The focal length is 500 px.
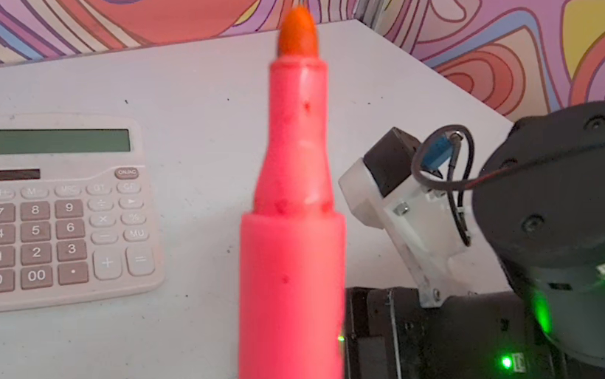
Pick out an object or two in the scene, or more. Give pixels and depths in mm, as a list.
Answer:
- pink-red pen (291, 267): 65 mm

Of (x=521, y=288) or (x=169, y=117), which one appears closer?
(x=521, y=288)

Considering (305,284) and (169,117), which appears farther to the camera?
(169,117)

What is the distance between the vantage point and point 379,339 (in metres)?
0.22

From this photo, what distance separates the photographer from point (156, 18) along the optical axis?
62.2 centimetres

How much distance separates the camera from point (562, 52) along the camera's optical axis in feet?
2.28

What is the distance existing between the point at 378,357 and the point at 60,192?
25.6 cm

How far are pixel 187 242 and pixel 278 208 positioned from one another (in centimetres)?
32.9

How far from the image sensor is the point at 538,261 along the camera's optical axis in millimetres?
145

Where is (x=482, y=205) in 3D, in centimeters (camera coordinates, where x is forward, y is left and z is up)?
(16.7, -5.9, -0.6)

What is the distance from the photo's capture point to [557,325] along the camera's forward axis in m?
0.16

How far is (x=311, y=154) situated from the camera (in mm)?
67

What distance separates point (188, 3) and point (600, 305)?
0.60m

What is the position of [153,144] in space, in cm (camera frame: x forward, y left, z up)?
(45.9, 14.0, 3.8)

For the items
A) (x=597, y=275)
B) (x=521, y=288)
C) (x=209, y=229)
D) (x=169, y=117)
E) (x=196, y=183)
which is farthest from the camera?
(x=169, y=117)

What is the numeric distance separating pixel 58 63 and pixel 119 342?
0.33 m

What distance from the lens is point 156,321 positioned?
322 millimetres

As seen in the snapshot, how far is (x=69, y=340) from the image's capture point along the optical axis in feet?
0.97
